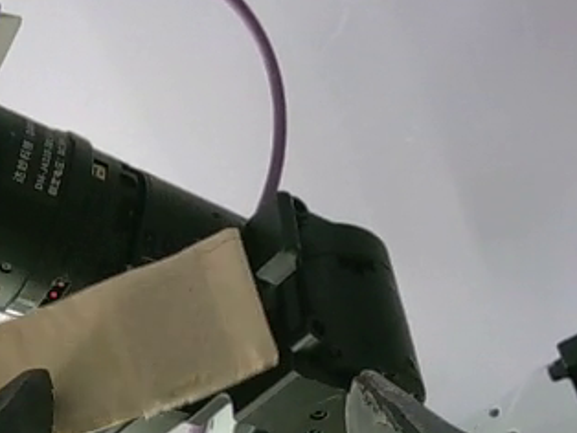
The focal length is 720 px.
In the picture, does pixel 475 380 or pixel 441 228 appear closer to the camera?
pixel 441 228

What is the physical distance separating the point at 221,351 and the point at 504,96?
0.509m

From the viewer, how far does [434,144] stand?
63.9 centimetres

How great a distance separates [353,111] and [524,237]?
192 mm

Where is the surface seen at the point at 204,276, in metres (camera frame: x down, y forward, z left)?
(0.014, 0.172, 0.020)

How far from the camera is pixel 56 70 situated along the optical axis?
2.054 feet

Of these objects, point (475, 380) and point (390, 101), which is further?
point (475, 380)

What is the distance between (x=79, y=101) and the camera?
2.083 ft

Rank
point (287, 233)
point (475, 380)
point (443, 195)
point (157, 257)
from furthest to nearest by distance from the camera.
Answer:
point (475, 380), point (443, 195), point (287, 233), point (157, 257)

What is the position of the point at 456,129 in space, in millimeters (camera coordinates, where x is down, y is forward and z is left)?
(-71, 634, -139)

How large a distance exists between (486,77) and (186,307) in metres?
0.502

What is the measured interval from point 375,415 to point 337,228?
0.515 feet

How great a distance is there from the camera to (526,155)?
2.099ft

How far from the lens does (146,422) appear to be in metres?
0.272

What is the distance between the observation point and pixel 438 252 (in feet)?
2.212

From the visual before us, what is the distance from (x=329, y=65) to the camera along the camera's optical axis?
0.618 m

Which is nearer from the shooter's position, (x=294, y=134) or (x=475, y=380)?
(x=294, y=134)

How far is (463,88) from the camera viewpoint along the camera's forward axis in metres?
0.622

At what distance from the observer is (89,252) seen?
199mm

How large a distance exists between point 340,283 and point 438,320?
464mm

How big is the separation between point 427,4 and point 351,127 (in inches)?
4.36

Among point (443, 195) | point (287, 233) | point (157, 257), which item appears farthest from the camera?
point (443, 195)

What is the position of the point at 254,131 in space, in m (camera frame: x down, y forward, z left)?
(-0.073, 0.640, 0.031)
